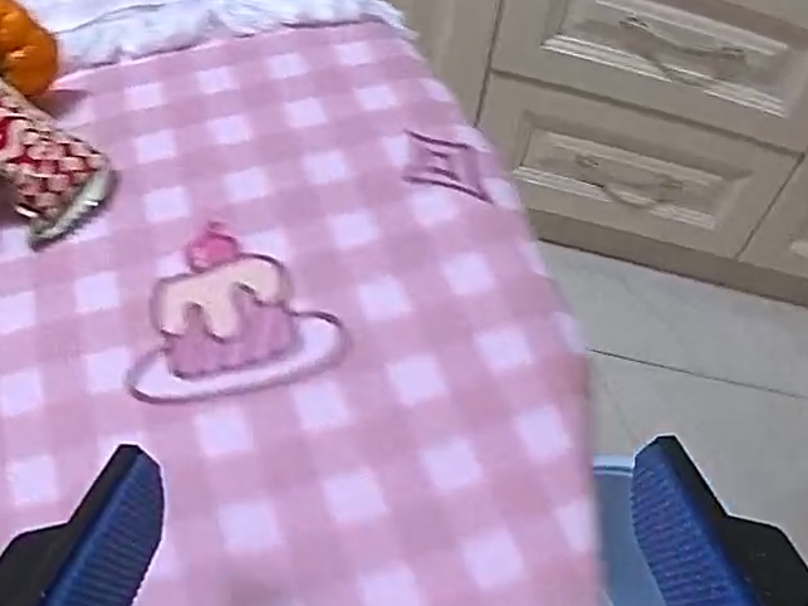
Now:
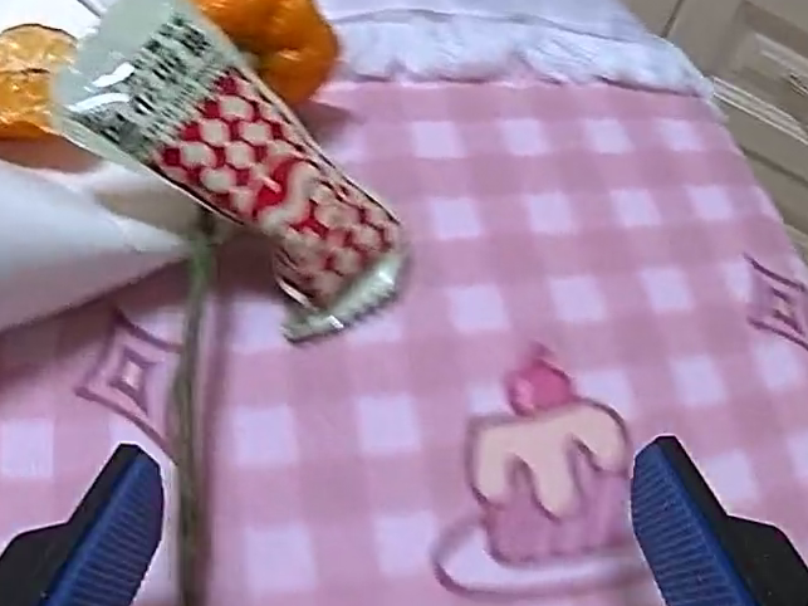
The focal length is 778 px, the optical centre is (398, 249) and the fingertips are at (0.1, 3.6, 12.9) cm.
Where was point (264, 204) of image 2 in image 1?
out of view
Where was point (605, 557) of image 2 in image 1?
[264, 366]
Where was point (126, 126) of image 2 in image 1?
out of view
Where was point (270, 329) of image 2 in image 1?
[19, 244]
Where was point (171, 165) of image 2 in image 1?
out of view
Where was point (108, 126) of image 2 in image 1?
out of view
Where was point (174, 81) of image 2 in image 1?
out of view
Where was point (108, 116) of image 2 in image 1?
out of view
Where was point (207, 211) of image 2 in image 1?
out of view
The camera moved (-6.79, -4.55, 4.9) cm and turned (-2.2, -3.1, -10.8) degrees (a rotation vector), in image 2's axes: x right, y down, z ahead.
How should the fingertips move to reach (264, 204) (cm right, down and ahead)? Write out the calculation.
In image 1: out of view, so can't triangulate
Depth ≈ 14.6 cm
Right of the camera = (x − centre x) × depth / focal length = (264 − 398) × 14.6 / 778 = -2.5 cm
Down from the camera = (y − centre y) × depth / focal length = (204 − 249) × 14.6 / 778 = -0.8 cm
From the fingertips = (right, down, depth) − fingertips = (-2.5, -0.8, 14.6) − (0.1, 3.6, 12.9) = (-2.6, -4.4, 1.7) cm
If I closed now, would that point be between the fingertips? no
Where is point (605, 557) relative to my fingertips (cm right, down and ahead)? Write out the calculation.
In image 1: (264, 366)
Lens distortion: large, but it has little effect on this depth
With the camera's turn undone = (264, 366) rotated by (2.2, 3.1, 10.8) degrees = (291, 312)
Disparity in x = 291 − 605 = -314 px
Pixels from centre = 291 − 398 = -107 px
Depth = (focal length × move right − pixels from centre × move ahead) / disparity = (778 × (-6.79) − (-107) × 4.9) / (-314) = (-5282.62 − (-524.3)) / (-314) = -4758.32 / (-314) = 15.2 cm
Right of the camera ≈ 4.4 cm
Down from the camera ≈ 6.6 cm
From the fingertips = (right, down, depth) − fingertips = (4.4, 6.6, 15.2) − (0.1, 3.6, 12.9) = (4.3, 3.0, 2.3) cm
If I closed now, would that point be between the fingertips? no
